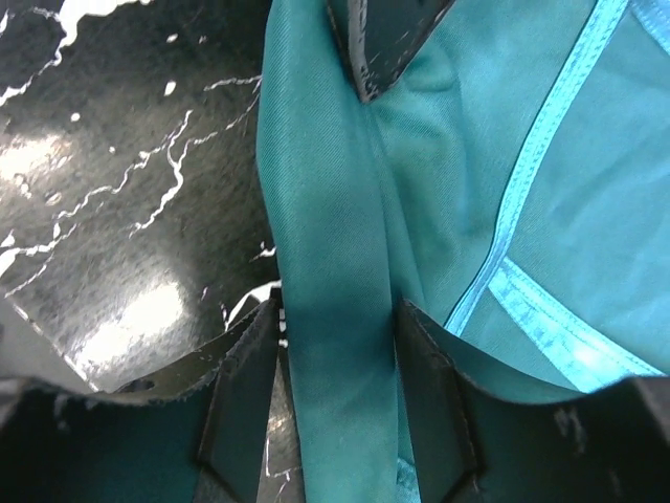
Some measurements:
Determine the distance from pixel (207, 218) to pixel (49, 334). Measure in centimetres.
~6 centimetres

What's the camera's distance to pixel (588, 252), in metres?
It's roughly 0.18 metres from the lens.

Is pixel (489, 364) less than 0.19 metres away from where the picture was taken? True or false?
true

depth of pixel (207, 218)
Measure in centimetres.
Looks like 14 centimetres.

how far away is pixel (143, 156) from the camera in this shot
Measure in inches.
It's roughly 5 inches from the lens.

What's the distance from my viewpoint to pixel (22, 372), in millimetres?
About 136 millimetres from the camera.

